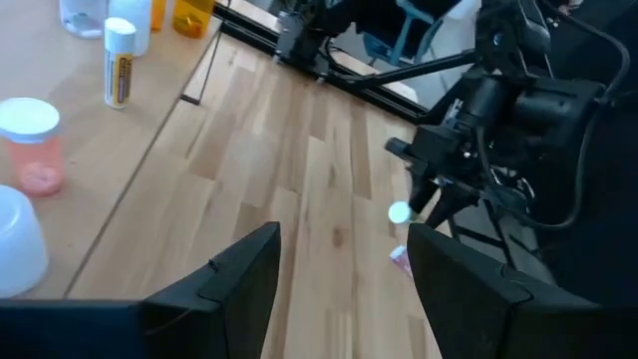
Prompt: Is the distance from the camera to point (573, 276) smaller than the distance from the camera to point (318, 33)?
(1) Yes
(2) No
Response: 2

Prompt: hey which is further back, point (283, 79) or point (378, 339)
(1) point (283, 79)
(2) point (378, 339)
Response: 1

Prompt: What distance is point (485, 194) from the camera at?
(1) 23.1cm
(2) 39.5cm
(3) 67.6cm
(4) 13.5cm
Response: 2

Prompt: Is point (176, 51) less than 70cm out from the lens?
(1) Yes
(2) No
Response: 1

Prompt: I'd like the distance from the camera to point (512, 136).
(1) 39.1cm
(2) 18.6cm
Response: 1

